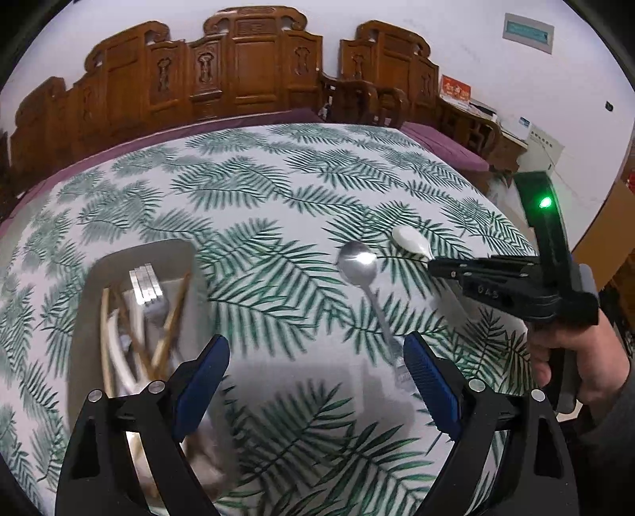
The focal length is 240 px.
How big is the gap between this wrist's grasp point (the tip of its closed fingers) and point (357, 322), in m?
0.097

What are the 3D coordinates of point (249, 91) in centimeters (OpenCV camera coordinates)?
(-33.6, -87.9, 93.6)

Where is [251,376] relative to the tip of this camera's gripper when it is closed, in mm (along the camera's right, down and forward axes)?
(-52, 50, 45)

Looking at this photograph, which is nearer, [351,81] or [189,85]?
[351,81]

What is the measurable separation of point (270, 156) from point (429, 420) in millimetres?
470

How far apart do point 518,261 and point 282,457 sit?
0.877ft

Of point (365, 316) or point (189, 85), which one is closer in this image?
point (365, 316)

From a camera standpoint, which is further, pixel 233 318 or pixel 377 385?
pixel 233 318

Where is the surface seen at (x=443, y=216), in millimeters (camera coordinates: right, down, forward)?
(207, -87, 354)

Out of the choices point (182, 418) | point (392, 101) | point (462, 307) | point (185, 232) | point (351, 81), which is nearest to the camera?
point (182, 418)

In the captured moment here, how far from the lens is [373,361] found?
0.195m

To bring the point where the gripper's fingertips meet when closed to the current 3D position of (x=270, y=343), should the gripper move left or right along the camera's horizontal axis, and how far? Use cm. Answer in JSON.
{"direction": "left", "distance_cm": 3.9}

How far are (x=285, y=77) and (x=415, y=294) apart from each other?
4.092ft

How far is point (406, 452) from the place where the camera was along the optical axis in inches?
5.61

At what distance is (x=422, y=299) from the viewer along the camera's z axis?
242 mm

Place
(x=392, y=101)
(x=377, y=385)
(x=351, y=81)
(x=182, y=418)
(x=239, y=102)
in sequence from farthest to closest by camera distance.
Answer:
(x=239, y=102) → (x=392, y=101) → (x=351, y=81) → (x=377, y=385) → (x=182, y=418)

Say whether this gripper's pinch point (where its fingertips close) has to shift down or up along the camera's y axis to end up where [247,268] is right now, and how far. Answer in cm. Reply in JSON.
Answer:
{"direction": "up", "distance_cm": 3.6}

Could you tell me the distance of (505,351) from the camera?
0.204 meters

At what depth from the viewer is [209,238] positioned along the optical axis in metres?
0.270

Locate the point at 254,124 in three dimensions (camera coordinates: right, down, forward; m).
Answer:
(-0.272, -0.630, 0.896)

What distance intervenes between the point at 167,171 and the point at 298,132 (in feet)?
1.068

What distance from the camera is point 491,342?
211 millimetres

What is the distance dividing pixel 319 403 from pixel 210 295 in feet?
0.464

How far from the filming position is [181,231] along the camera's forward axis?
0.899ft

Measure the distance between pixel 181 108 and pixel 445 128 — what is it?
4.983ft

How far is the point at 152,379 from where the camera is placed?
5.60 inches

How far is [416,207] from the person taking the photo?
0.358 meters
